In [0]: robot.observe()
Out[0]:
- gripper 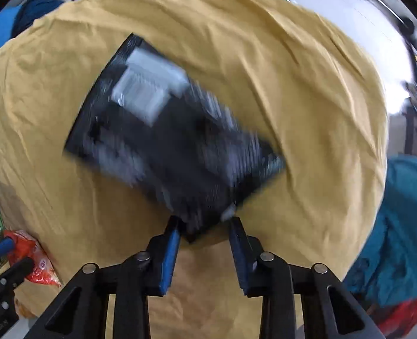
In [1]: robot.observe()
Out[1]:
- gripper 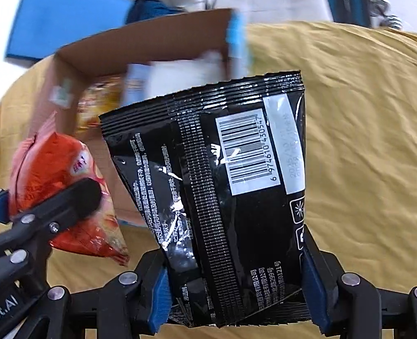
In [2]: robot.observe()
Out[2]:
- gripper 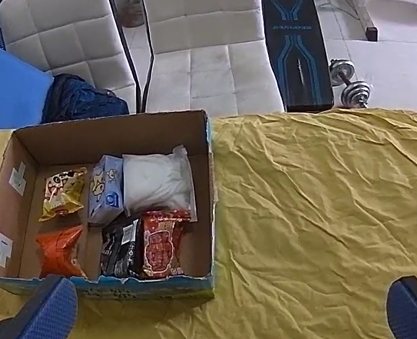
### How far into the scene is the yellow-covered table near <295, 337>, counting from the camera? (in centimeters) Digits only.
47

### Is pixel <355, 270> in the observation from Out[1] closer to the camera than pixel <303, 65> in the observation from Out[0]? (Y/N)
N.

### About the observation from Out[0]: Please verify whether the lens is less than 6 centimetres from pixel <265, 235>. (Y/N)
N.

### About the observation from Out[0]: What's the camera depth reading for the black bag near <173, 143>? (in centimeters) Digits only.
9

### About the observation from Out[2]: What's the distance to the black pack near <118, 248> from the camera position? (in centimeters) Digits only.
53

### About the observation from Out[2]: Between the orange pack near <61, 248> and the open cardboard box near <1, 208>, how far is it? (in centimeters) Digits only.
12

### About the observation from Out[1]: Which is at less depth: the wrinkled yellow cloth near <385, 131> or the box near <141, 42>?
wrinkled yellow cloth

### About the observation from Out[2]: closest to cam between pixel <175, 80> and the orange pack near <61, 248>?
orange pack near <61, 248>

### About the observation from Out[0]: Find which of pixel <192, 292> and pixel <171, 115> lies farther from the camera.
pixel <192, 292>

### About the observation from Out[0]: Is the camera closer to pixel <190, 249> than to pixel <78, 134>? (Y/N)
N.

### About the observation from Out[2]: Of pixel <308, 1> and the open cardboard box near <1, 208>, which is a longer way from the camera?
pixel <308, 1>

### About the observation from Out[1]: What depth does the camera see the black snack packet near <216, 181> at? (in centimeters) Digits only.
9

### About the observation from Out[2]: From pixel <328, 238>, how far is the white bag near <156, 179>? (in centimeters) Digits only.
27

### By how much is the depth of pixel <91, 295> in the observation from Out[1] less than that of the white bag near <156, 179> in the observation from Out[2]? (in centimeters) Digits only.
48

